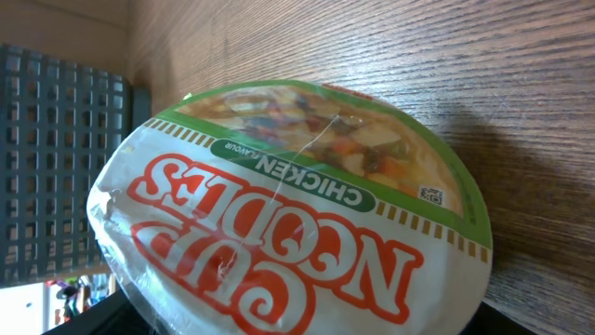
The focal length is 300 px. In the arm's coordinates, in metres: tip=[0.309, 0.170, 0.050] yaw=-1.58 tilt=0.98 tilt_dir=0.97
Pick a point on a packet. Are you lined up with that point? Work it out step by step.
Packet: at (288, 214)
Spot straight below the gripper: (407, 249)
Error right in the picture ≈ 0.019 m, ignoring height (the point only appears left of the landing spot because of the viewpoint)
Error up in the picture ≈ 0.022 m
Picture right, in the arm's axes = (cos(yaw), sin(yaw)) = (cos(-1.58), sin(-1.58)) = (-0.009, -1.000)
Picture up, in the arm's axes = (-sin(yaw), cos(yaw)) = (1.000, -0.009)
Move = error right · picture right + error up · picture up = 0.019 · (-0.009, -1.000) + 0.022 · (1.000, -0.009) = (0.022, -0.019) m
Goal = tip + move = (0.309, 0.170) + (0.022, -0.019) = (0.331, 0.151) m
Length of the move = √(0.022² + (-0.019)²) = 0.029 m
Lined up (within 0.02 m)? 0.029 ≥ 0.02, so no
